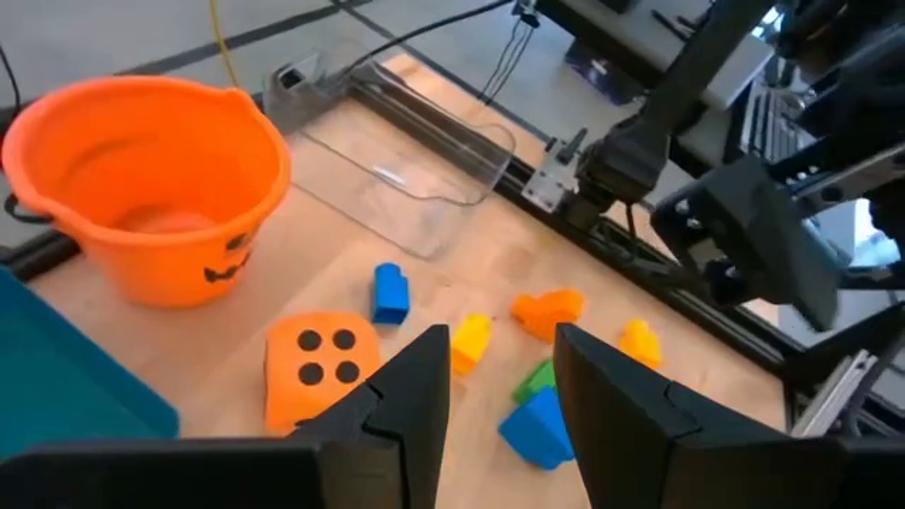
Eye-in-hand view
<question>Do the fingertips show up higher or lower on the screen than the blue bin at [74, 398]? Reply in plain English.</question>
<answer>The fingertips are higher in the photo.</answer>
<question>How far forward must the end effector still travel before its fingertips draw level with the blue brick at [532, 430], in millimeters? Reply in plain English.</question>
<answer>Looking down the gripper's axis, the fingertips are behind the blue brick at [532, 430] by 222 millimeters.</answer>
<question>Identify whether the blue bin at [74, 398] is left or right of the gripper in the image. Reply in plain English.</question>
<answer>The side of the gripper that the blue bin at [74, 398] is on is the left.</answer>
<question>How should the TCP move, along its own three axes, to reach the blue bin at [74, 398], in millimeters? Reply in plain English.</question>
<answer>The TCP reaches the blue bin at [74, 398] after a tool-frame translation of 282 millimeters left, 147 millimeters down and 171 millimeters forward.</answer>
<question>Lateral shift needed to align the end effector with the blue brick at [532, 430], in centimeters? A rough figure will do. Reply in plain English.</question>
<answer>The lateral offset of the blue brick at [532, 430] from the gripper fingertips is 5 centimeters right.</answer>
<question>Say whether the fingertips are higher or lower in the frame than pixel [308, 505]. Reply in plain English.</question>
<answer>In the frame, the fingertips appear higher than pixel [308, 505].</answer>
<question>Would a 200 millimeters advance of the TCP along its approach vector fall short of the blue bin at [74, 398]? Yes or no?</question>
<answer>no</answer>
